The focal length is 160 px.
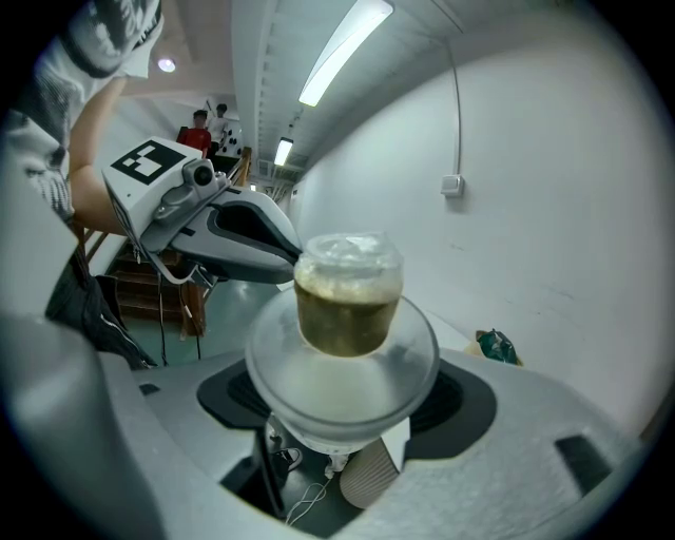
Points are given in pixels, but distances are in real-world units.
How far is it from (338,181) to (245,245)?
1.887 metres

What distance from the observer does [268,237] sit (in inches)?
4.89

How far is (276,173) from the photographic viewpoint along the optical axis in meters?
3.914

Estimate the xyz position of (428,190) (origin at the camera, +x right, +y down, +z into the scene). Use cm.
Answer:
(47.0, -40.0, 71.1)

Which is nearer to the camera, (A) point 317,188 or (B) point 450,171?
(B) point 450,171

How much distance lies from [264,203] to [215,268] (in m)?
0.073

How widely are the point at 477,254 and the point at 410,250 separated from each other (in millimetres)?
343

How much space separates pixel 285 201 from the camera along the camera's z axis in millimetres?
4575

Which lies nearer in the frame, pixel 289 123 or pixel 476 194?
pixel 476 194

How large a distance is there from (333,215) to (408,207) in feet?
3.399

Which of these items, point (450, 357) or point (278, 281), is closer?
point (450, 357)

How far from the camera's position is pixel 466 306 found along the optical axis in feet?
1.737

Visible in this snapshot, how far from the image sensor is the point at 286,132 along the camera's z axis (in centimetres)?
220.6

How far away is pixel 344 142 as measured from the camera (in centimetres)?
165.6

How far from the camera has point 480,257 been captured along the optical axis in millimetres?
496

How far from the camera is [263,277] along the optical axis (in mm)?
114

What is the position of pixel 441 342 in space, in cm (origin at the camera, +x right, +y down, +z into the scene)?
(36.6, 26.3, 47.6)
